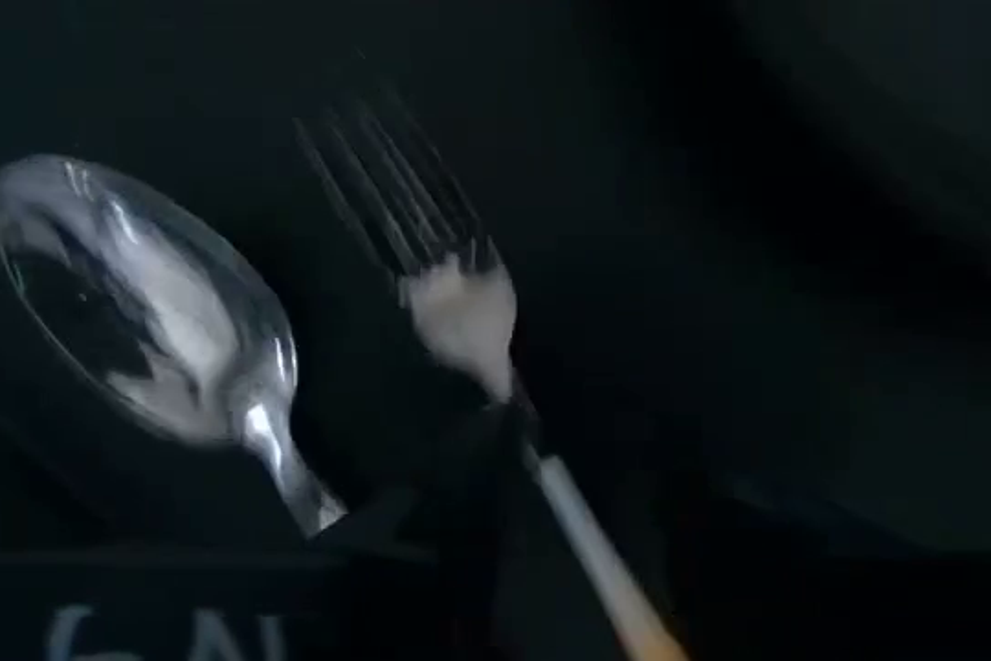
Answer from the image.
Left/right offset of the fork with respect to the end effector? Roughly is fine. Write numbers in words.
Left by three centimetres.
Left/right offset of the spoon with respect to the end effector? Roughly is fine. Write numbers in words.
Left by eight centimetres.
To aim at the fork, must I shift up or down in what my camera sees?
Up.
